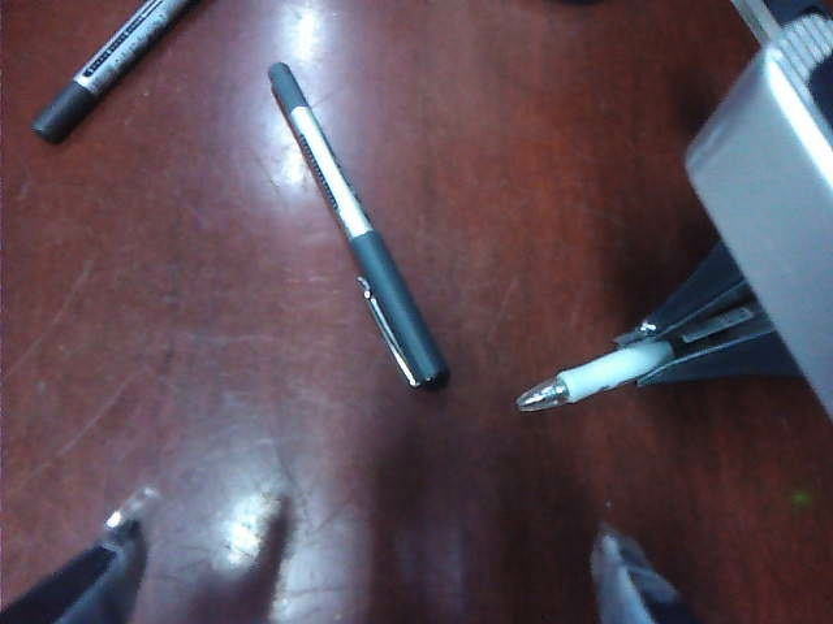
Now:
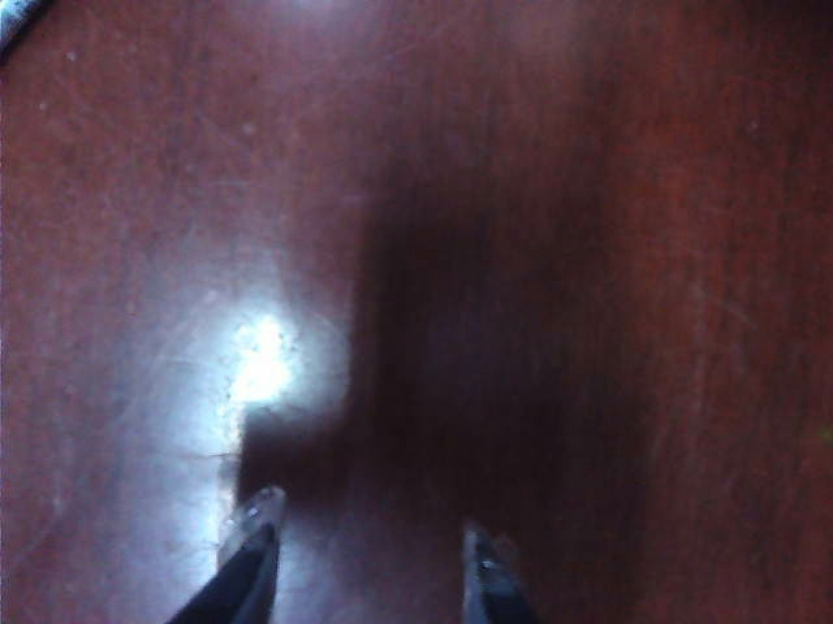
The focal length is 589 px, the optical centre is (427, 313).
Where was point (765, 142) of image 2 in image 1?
[613, 114]
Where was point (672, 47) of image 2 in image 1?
[539, 65]
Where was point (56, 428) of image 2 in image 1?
[121, 330]
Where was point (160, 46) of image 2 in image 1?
[202, 87]
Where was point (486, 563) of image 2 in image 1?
on the gripper
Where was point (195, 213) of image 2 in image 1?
[225, 182]
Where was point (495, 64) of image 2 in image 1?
[422, 82]
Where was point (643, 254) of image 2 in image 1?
[541, 188]
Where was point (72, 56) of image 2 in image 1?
[143, 96]
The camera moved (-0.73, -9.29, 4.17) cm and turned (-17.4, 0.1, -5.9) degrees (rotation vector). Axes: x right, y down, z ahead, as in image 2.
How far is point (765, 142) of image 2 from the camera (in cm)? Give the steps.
Match in image 1: (613, 114)
Lens distortion: small
Corrected for the turn = (613, 114) rotated by (17.4, -0.1, 5.9) degrees = (675, -90)
Parallax in y = -90 − 142 = -232 px
Pixels from centre = -90 − 313 = -403 px
Depth = (focal length × move down − pixels from centre × move ahead) / parallax = (589 × (-9.29) − (-403) × 4.17) / (-232) = (-5471.81 − (-1680.51)) / (-232) = -3791.3 / (-232) = 16.3 cm
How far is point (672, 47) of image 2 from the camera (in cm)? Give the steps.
Match in image 1: (539, 65)
Lens distortion: small
Corrected for the turn = (539, 65) rotated by (17.4, -0.1, 5.9) degrees = (601, -168)
Parallax in y = -168 − 47 = -215 px
Pixels from centre = -168 − 313 = -481 px
Depth = (focal length × move down − pixels from centre × move ahead) / parallax = (589 × (-9.29) − (-481) × 4.17) / (-215) = (-5471.81 − (-2005.77)) / (-215) = -3466.04 / (-215) = 16.1 cm
